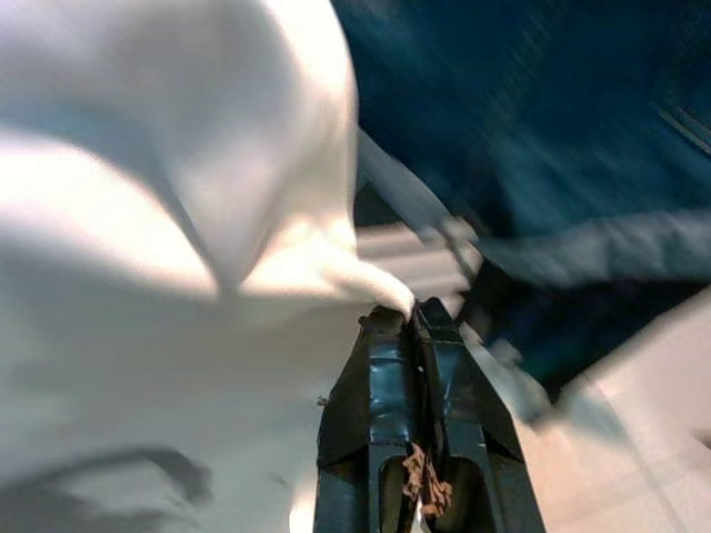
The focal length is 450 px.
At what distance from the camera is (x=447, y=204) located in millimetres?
357

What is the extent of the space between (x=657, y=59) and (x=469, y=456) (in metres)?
0.288

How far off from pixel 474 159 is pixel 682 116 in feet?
0.411

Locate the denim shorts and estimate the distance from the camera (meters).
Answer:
(534, 146), 0.306 meters

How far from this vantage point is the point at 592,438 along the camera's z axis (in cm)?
95.1

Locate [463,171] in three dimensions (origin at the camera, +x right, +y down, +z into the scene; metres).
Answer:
(0.081, -0.067, 0.335)

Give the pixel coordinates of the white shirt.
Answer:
(146, 221)

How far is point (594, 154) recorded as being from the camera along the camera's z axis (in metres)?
0.298

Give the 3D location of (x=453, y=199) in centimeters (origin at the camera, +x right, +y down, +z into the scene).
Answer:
(7.7, -4.9, 35.2)

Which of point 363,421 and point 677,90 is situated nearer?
point 363,421

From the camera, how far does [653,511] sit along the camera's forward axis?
902 mm

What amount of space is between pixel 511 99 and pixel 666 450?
104.5 centimetres

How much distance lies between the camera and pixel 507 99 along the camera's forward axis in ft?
0.975

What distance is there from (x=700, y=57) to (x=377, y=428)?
0.296 m

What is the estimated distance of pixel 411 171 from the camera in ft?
1.141

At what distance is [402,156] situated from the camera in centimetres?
34.2

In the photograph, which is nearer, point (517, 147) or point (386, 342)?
point (386, 342)

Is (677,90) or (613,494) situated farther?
(613,494)

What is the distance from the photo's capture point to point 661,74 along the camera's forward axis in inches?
10.29
